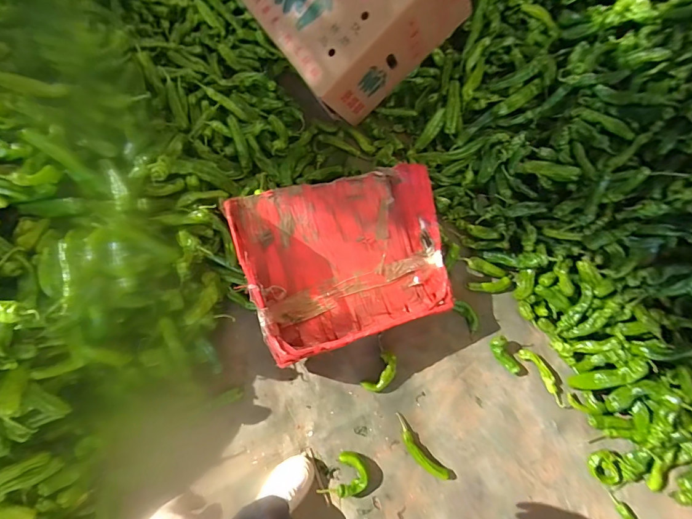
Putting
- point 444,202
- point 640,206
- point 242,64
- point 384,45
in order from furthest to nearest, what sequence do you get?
point 242,64 > point 444,202 > point 384,45 > point 640,206

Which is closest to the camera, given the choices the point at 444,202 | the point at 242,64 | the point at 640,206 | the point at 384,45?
the point at 640,206

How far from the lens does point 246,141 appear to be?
118.7cm

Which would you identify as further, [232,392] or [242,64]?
[242,64]

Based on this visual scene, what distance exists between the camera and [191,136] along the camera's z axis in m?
1.151

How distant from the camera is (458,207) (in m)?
1.244

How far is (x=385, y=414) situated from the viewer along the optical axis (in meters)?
1.060

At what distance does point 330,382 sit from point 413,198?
594 millimetres

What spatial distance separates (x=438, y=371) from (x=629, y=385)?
506mm

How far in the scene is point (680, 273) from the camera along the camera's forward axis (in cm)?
95.9

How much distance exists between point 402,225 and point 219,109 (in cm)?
72.9

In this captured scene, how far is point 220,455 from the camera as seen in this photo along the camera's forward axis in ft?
3.321

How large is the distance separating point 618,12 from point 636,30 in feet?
0.254

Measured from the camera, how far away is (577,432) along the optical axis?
1.059 meters

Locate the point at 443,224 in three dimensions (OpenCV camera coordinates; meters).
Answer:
(0.321, -0.117, 1.232)

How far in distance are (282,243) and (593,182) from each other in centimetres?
88.2

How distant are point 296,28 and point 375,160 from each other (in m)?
0.464

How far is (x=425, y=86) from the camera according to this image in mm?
1334

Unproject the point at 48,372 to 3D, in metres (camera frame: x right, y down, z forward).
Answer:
(-0.693, 0.263, 0.873)

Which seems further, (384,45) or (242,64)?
(242,64)

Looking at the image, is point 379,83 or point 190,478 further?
point 379,83

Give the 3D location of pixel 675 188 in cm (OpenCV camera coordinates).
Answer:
(79.8, -17.2, 90.5)

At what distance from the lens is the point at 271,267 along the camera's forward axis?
106.2cm
